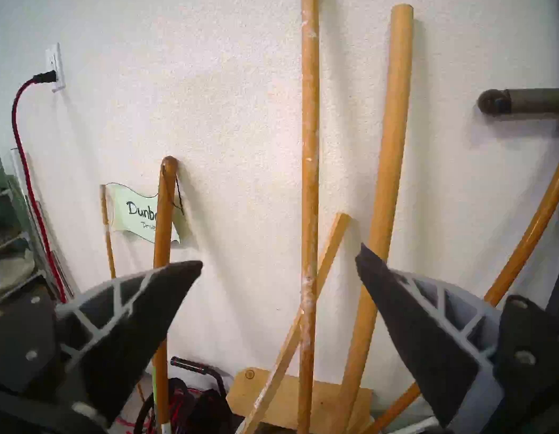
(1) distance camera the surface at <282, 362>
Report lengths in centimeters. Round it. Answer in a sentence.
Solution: The camera is separated from the surface at <282, 362> by 47 cm.
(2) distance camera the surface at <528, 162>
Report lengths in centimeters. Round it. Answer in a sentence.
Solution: The camera is separated from the surface at <528, 162> by 33 cm.
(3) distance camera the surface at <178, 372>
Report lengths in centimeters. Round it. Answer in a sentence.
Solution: The camera is separated from the surface at <178, 372> by 91 cm.
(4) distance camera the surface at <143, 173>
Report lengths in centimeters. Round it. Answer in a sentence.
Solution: The camera is separated from the surface at <143, 173> by 56 cm.
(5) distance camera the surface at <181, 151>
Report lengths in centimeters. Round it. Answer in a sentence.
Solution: The camera is separated from the surface at <181, 151> by 50 cm.
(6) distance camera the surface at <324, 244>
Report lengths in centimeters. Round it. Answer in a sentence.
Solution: The camera is separated from the surface at <324, 244> by 50 cm.
